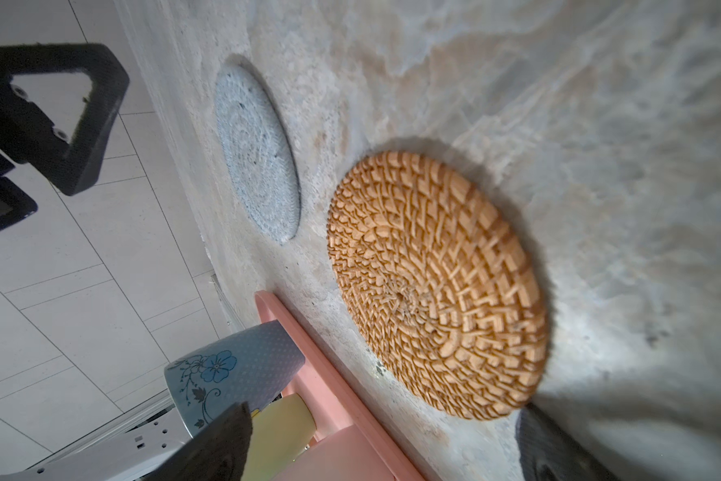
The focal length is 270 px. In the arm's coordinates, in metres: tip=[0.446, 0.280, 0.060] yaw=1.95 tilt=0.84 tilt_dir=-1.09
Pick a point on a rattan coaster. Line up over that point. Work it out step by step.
Rattan coaster: at (432, 267)
Where the gripper would land: (434, 362)
Gap right in the picture ≈ -0.005 m
Gap up in the picture ≈ 0.041 m
Picture right, in the arm's axes = (cos(yaw), sin(yaw)) = (cos(1.95), sin(1.95)) = (-0.370, 0.929)
Picture up, in the arm's axes = (-sin(yaw), cos(yaw)) = (-0.929, -0.370)
Move = gap right × picture right + gap up × picture up = -0.005 × (-0.370, 0.929) + 0.041 × (-0.929, -0.370) = (-0.036, -0.020) m
New position = tip + move = (0.446, 0.280) + (-0.036, -0.020) = (0.410, 0.260) m
Distance to move = √((-0.036)² + (-0.020)²) = 0.041 m
Lined up before moving (within 0.02 m)? 0.041 ≥ 0.02, so no
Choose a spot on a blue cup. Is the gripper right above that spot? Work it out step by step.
Blue cup: at (245, 367)
Where the gripper would land: (434, 362)
Gap right in the picture ≈ -0.159 m
Gap up in the picture ≈ -0.109 m
Picture right, in the arm's axes = (cos(yaw), sin(yaw)) = (cos(1.95), sin(1.95)) = (-0.370, 0.929)
Picture up, in the arm's axes = (-sin(yaw), cos(yaw)) = (-0.929, -0.370)
Move = gap right × picture right + gap up × picture up = -0.159 × (-0.370, 0.929) + (-0.109) × (-0.929, -0.370) = (0.160, -0.107) m
New position = tip + move = (0.446, 0.280) + (0.160, -0.107) = (0.606, 0.173) m
Distance to move = √(0.160² + (-0.107)²) = 0.192 m
Lined up (within 0.02 m)? 0.192 ≥ 0.02, so no
